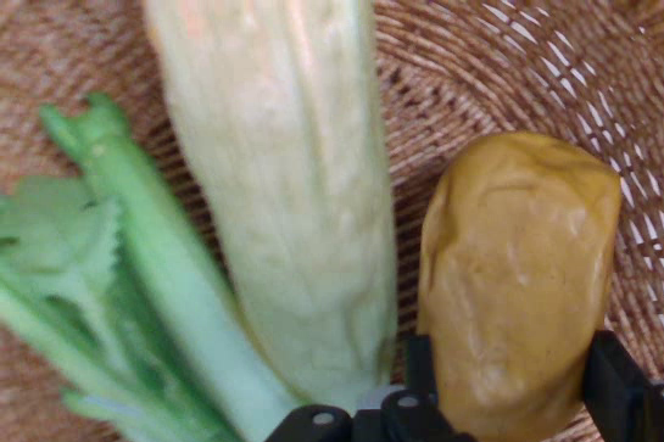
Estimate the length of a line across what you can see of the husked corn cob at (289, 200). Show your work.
True size ≈ 4.8 cm
Edge pixels: (210, 209), (391, 190)
Size in the image = √((391 − 210)² + (209 − 190)²) = 182 px
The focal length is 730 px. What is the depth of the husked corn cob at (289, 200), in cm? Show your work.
Distance from the camera = focal length × true size / size in the image = 730 × 4.8 / 182 = 19.3 cm
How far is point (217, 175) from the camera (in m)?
0.185
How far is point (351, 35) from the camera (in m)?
0.168
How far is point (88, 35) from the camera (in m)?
0.235
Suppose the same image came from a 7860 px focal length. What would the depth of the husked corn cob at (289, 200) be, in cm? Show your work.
Distance from the camera = focal length × true size / size in the image = 7860 × 4.8 / 182 = 207.3 cm
